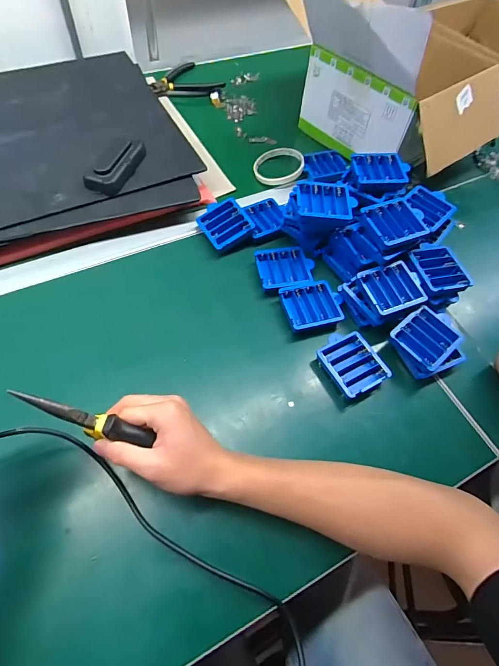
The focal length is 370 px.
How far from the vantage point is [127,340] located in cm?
45.0

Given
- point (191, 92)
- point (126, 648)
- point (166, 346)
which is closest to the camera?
point (126, 648)

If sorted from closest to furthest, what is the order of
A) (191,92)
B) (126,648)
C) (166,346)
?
1. (126,648)
2. (166,346)
3. (191,92)

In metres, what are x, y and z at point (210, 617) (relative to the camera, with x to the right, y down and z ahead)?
(-0.034, 0.244, 0.320)

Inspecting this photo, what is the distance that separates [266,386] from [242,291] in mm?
127

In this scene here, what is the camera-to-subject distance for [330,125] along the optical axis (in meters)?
0.636

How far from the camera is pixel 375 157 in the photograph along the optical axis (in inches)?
20.95

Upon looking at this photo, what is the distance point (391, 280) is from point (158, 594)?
0.419 metres

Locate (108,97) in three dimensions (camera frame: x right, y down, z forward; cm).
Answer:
(-23.5, -39.4, 62.2)

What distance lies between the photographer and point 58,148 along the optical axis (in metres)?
0.562

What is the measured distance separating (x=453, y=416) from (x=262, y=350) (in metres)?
0.231

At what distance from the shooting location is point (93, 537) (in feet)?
1.147

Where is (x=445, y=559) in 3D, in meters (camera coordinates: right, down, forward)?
(0.158, 0.181, 0.299)

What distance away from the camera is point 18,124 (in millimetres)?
573

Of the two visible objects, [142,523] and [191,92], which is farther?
[191,92]

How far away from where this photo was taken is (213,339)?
449 millimetres

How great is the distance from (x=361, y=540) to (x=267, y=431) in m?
0.140

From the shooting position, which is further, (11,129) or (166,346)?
(11,129)

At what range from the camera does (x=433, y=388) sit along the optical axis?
1.450ft

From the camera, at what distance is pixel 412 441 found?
40.3cm

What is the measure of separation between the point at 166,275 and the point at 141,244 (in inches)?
2.60

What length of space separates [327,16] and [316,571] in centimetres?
67.0

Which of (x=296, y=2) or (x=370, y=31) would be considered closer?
(x=370, y=31)
